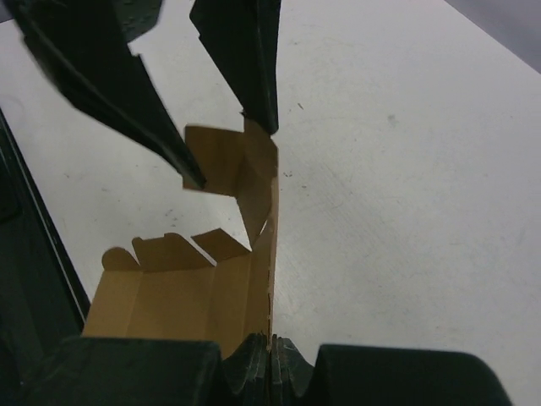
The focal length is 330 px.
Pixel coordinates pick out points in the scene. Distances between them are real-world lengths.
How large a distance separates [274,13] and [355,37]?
347mm

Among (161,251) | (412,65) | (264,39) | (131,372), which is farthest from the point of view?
(412,65)

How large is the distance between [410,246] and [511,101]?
9.65 inches

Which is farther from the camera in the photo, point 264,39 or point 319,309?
point 319,309

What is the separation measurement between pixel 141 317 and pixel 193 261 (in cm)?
6.2

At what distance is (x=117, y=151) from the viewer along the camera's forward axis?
38.0 cm

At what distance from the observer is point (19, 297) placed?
329mm

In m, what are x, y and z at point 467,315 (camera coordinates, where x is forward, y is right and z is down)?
(0.350, 0.211, 0.120)

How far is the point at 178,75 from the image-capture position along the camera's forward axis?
41.1 cm

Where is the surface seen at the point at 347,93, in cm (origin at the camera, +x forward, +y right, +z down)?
(41.6, 9.9, -13.6)

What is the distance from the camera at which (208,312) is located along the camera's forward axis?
264 millimetres

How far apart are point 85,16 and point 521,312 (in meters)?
0.449

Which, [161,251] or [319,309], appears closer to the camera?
[161,251]

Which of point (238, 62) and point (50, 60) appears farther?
point (238, 62)

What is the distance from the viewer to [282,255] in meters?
0.359

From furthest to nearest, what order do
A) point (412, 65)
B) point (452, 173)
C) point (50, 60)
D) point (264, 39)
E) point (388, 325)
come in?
point (412, 65) > point (452, 173) > point (388, 325) > point (264, 39) > point (50, 60)

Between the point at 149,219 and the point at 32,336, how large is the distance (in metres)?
0.156

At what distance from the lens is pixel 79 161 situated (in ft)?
1.230

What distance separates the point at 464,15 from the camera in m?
0.458

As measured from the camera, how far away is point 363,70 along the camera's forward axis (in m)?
0.427

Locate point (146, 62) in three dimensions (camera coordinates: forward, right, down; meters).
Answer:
(0.414, -0.153, -0.175)

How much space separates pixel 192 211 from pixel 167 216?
1.06 inches

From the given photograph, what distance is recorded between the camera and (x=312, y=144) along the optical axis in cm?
39.5
